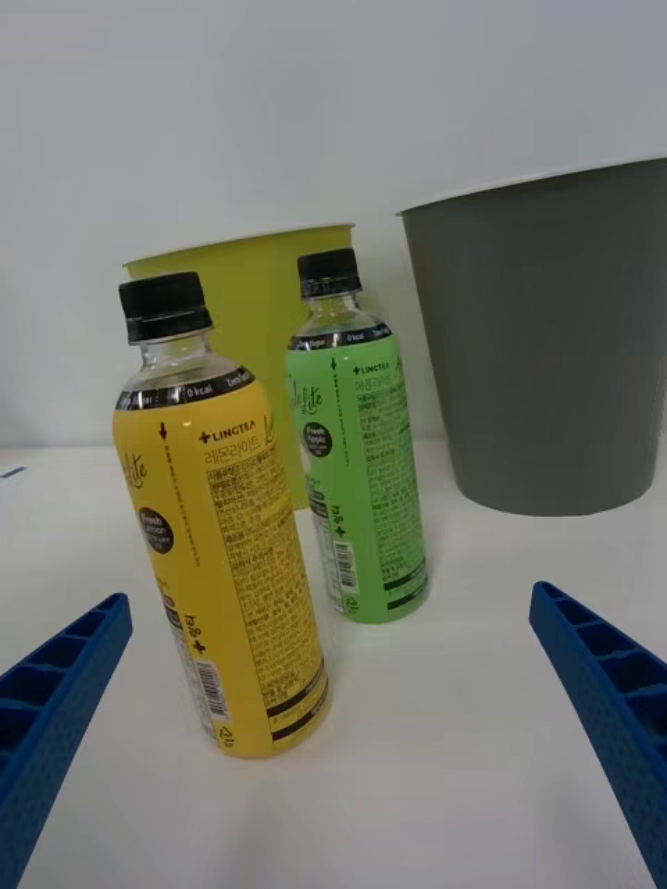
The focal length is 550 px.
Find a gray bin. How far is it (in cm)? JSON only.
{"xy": [548, 338], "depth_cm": 35.1}
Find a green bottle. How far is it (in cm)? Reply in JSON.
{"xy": [346, 384], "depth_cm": 26.8}
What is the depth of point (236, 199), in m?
0.58
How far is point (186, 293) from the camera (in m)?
0.20
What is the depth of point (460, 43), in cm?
45.6
